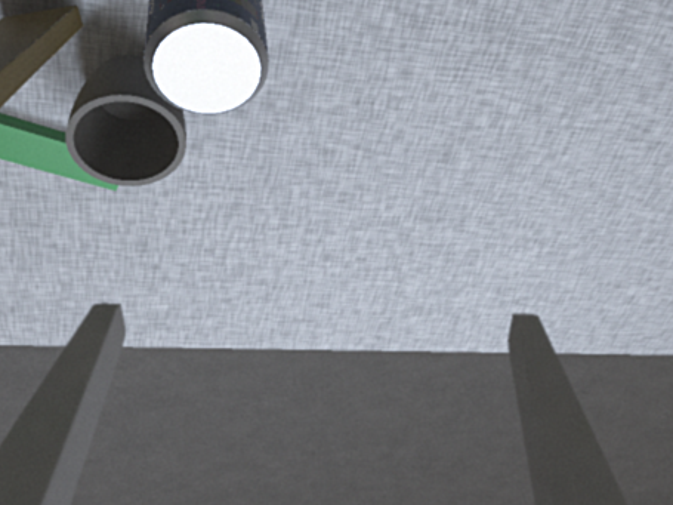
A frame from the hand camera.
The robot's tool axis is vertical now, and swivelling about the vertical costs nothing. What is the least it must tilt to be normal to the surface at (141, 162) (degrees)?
85
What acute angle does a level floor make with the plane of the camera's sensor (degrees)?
47
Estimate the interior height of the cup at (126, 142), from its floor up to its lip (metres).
0.050
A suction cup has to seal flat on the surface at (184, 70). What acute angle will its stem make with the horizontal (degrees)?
90
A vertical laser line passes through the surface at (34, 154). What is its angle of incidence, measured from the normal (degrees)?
0
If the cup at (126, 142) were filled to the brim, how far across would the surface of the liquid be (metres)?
0.058
